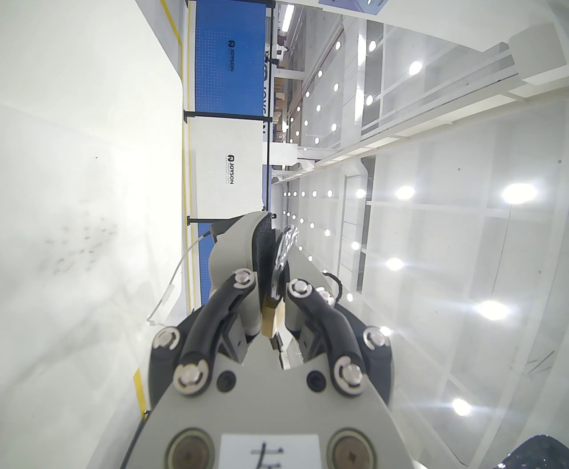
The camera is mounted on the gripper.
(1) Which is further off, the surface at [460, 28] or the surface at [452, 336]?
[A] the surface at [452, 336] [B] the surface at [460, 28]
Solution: [A]
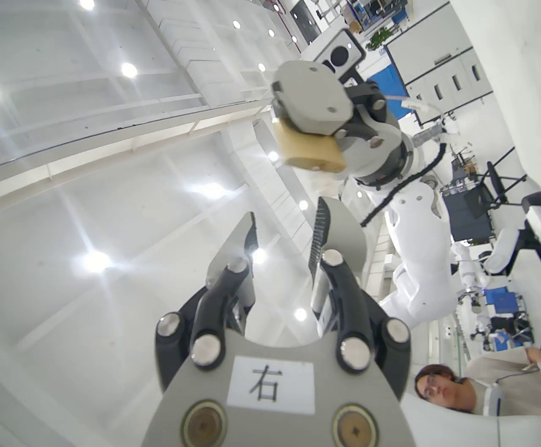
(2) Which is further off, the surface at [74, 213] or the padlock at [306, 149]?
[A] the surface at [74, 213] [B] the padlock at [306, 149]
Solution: [A]
